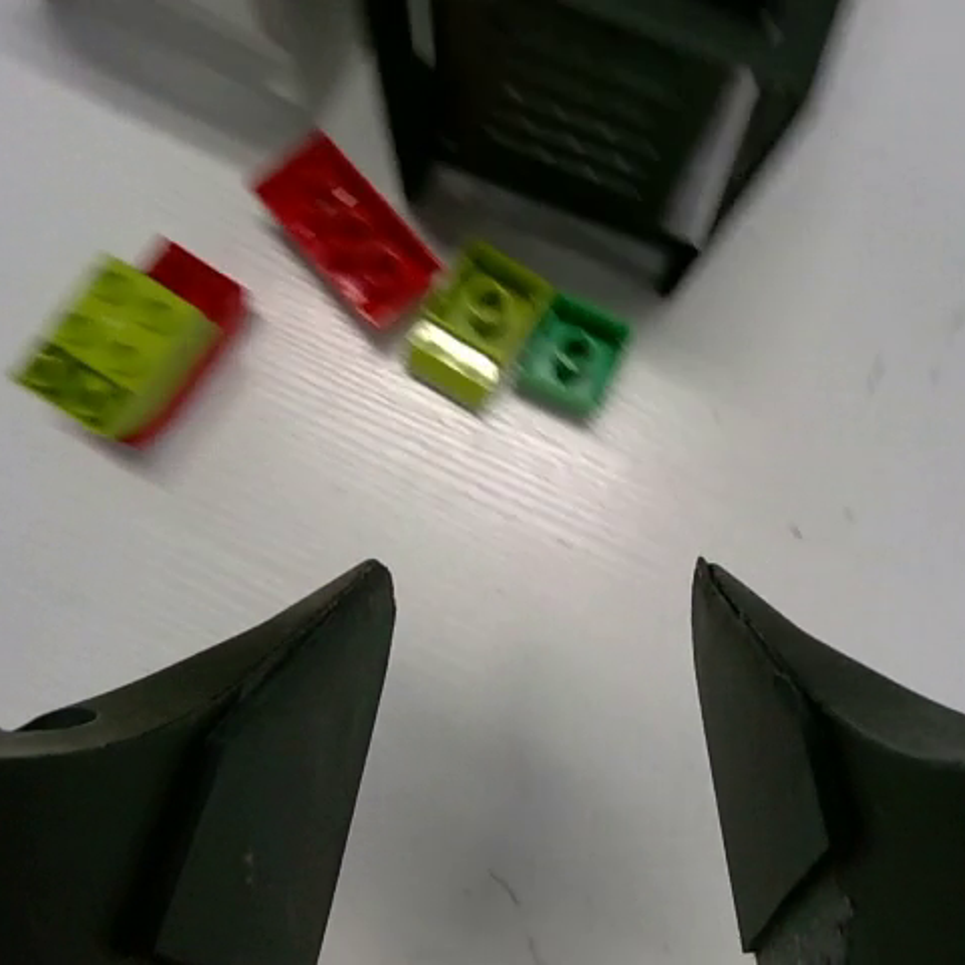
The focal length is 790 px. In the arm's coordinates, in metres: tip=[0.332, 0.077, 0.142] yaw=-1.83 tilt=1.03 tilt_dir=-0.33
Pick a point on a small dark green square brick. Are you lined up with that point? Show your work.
Small dark green square brick: pixel (580, 342)
Spot straight below the gripper: (511, 592)
Offset right in the picture ≈ 0.021 m
Offset up in the picture ≈ 0.086 m
Picture right, in the arm's axes = (cos(yaw), sin(yaw)) = (cos(-1.83), sin(-1.83)) = (-0.256, -0.967)
Picture up, in the arm's axes = (-sin(yaw), cos(yaw)) = (0.967, -0.256)
Move = offset right × picture right + offset up × picture up = 0.021 × (-0.256, -0.967) + 0.086 × (0.967, -0.256) = (0.078, -0.042) m
Target = tip + move = (0.332, 0.077) + (0.078, -0.042) = (0.410, 0.035) m
Distance to move = √(0.078² + (-0.042)²) = 0.089 m
Lined up (within 0.02 m)? 0.089 ≥ 0.02, so no
